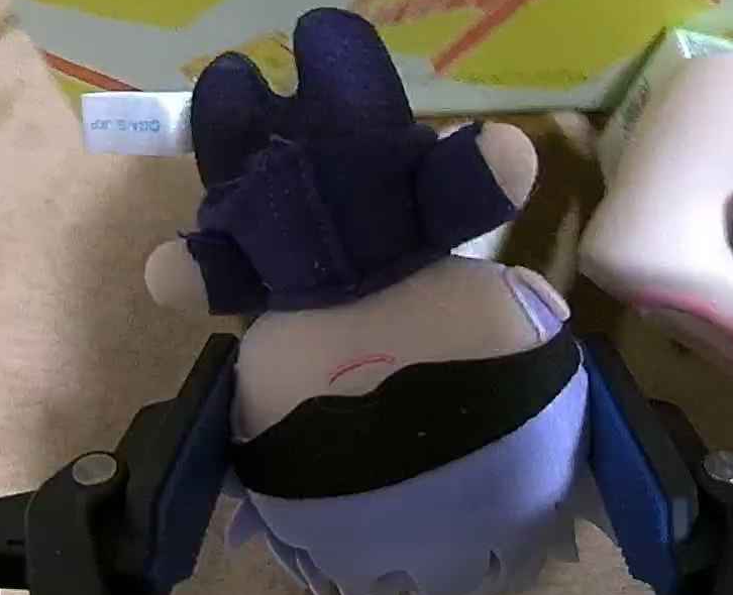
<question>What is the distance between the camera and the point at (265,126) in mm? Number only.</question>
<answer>96</answer>
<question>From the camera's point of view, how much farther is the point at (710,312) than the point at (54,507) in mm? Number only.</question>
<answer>25</answer>
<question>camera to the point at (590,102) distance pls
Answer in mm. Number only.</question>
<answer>168</answer>
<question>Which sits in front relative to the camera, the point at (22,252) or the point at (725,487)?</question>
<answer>point at (725,487)</answer>
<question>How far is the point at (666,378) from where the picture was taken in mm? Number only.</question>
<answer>162</answer>
